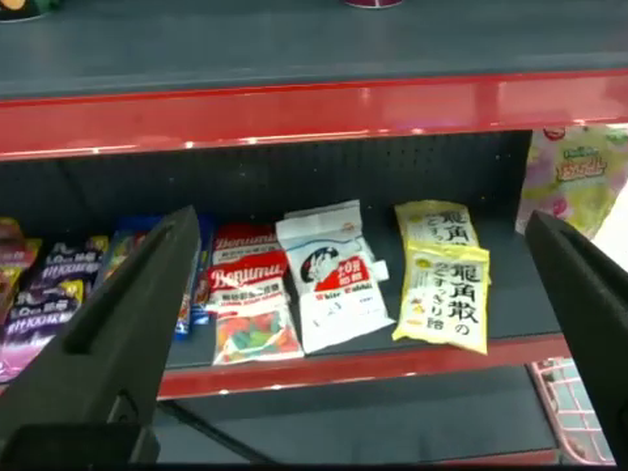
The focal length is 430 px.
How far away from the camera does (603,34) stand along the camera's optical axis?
33.8 centimetres

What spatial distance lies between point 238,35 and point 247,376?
0.439 m

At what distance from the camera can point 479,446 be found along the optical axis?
86.5 cm

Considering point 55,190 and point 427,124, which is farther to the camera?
point 55,190

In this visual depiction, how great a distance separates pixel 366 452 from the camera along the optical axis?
87.2cm

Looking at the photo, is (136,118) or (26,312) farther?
(26,312)

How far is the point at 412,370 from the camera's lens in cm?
62.1

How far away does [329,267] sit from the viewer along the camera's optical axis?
65.2cm

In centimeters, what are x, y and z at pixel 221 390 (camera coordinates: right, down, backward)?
(-13.1, 22.1, -61.0)

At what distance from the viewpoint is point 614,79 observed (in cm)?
30.8

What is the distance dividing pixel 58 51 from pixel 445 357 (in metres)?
0.569

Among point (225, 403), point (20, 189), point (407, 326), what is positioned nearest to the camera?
point (407, 326)

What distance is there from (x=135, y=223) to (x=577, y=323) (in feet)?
2.438

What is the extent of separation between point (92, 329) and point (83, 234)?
77.2cm

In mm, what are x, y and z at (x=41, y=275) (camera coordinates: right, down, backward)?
(-445, 66, -713)

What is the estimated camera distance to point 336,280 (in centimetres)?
64.2

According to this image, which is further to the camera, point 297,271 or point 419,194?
point 419,194

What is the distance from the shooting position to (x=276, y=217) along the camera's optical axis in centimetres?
78.7

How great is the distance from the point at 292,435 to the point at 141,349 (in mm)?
907

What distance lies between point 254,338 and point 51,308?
1.046 ft

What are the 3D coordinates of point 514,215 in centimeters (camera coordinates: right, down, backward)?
(37.1, -3.7, -77.5)

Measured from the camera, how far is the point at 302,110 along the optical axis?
309 mm

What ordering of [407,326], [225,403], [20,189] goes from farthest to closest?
[225,403], [20,189], [407,326]
